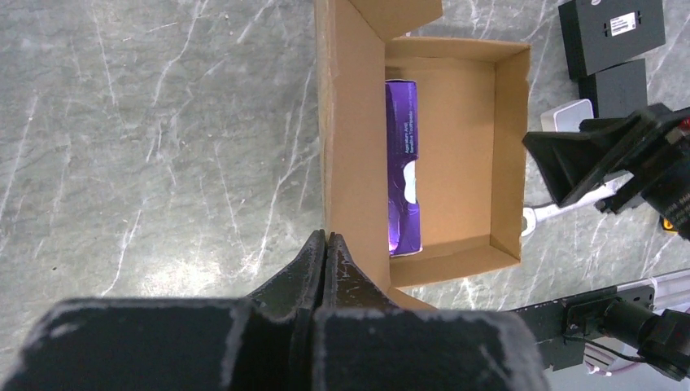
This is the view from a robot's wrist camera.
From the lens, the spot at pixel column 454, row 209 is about 461 mm away.
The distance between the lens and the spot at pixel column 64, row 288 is 341 mm.
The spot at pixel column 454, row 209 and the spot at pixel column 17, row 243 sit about 470 mm from each other.
